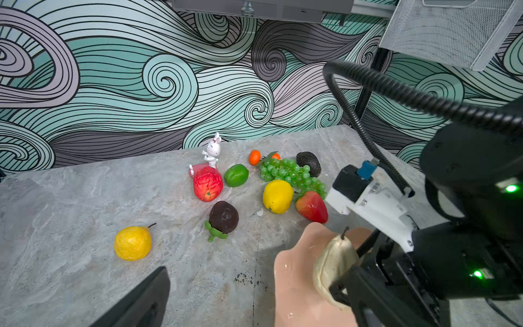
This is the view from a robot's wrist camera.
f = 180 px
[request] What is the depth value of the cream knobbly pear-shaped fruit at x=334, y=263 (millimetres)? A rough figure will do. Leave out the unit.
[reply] 236
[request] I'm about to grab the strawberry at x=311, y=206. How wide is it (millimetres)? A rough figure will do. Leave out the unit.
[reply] 75
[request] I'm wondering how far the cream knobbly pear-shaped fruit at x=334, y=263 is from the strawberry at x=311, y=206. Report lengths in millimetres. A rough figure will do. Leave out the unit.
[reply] 164
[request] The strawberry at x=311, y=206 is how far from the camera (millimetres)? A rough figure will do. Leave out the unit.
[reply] 395
